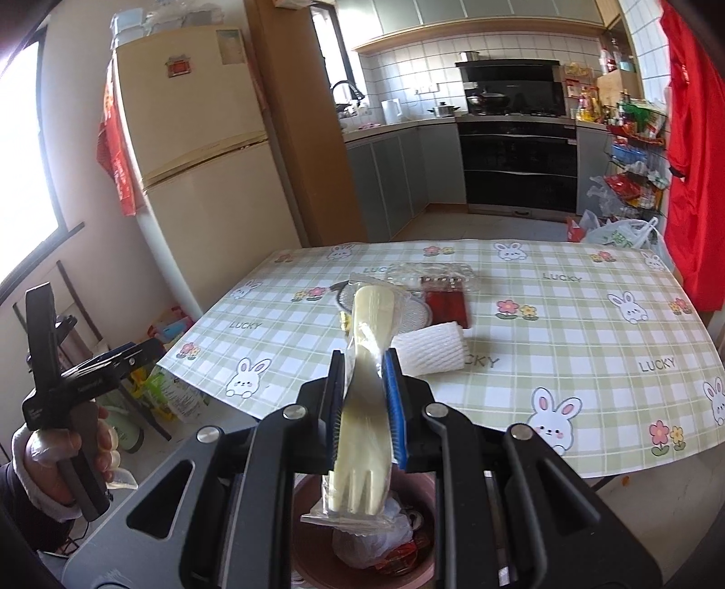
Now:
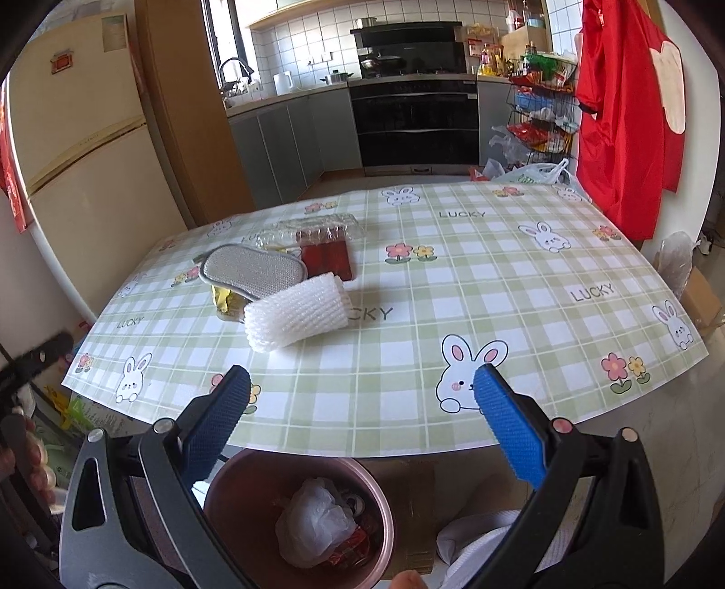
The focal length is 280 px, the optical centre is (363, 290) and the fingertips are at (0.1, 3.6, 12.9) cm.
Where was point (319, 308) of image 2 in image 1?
[444, 351]
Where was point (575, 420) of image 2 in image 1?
[617, 471]
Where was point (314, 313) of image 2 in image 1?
[439, 355]
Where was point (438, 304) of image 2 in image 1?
[534, 360]
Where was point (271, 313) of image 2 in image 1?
[404, 350]
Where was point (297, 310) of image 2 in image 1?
[426, 351]
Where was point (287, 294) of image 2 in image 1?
[418, 335]
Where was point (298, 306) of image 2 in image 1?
[427, 348]
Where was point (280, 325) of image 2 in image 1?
[411, 361]
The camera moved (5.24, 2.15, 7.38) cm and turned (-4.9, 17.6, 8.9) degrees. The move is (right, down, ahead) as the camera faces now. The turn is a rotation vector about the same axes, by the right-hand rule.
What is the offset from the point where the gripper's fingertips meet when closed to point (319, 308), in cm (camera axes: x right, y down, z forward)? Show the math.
In image 1: (444, 351)
Lens distortion: too large to triangulate
Estimated depth ≈ 30.9 cm
Right of the camera = (x - centre x) · depth / focal length = (319 - 363) · 30.9 / 280 = -4.9 cm
Down from the camera = (y - centre y) · depth / focal length = (308 - 290) · 30.9 / 280 = 2.0 cm
From the fingertips = (right, down, depth) - fingertips = (-4.9, 2.0, 30.9) - (0.1, 3.6, 12.9) = (-5.0, -1.6, 18.0) cm
Between the fingers? no
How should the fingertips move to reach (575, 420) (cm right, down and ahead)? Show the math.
In image 1: (617, 471)
Lens distortion: too large to triangulate
Estimated depth ≈ 19.2 cm
Right of the camera ≈ 20.9 cm
Down from the camera ≈ 12.7 cm
From the fingertips = (right, down, depth) - fingertips = (20.9, 12.7, 19.2) - (0.1, 3.6, 12.9) = (20.8, 9.1, 6.3) cm
Between the fingers? no
